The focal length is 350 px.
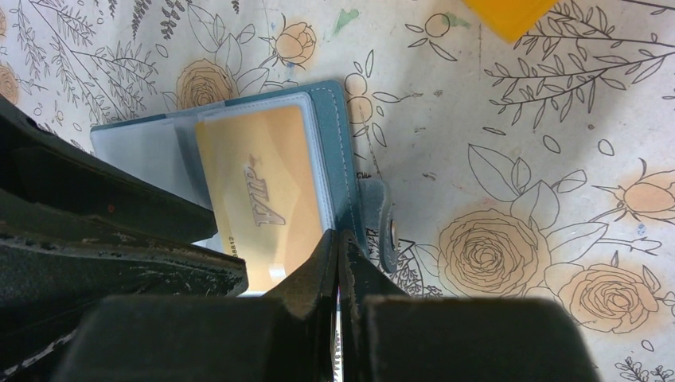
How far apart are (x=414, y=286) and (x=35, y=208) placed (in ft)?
0.43

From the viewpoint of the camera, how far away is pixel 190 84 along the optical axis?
17.0 cm

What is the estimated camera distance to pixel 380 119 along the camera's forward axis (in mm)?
138

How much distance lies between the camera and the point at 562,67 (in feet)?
0.36

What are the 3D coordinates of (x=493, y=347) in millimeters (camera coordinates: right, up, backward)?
(13, -14, -30)

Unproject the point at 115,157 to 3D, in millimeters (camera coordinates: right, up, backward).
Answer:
(-121, 20, -182)

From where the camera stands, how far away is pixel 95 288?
0.11 metres

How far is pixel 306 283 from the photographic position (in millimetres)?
86

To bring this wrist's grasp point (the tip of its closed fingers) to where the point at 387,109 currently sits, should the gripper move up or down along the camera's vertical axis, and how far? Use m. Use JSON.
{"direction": "up", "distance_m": 0.052}

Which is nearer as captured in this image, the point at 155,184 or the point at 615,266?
the point at 615,266

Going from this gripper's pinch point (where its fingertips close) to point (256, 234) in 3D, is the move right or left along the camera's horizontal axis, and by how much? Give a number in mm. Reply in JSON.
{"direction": "left", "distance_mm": 39}

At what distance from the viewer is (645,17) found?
0.10 metres

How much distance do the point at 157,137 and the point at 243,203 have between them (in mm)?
57

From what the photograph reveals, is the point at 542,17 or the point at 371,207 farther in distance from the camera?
the point at 371,207

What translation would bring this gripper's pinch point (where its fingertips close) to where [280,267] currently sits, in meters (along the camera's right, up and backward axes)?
(-0.028, -0.016, -0.013)

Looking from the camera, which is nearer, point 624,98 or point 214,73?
point 624,98

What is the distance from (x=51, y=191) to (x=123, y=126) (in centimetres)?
6.3

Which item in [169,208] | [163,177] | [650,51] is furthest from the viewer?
[163,177]

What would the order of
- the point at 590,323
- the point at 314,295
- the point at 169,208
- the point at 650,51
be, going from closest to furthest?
the point at 314,295 → the point at 650,51 → the point at 590,323 → the point at 169,208

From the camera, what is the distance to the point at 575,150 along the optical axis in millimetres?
114

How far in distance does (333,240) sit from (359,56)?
72mm

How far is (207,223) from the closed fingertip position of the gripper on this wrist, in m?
0.07

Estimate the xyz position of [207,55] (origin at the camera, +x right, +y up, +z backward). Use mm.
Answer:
(-63, 66, -162)

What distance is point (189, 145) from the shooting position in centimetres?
16.2

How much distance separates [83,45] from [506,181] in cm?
23.2

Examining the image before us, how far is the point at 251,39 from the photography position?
151 mm

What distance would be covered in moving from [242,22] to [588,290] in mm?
175
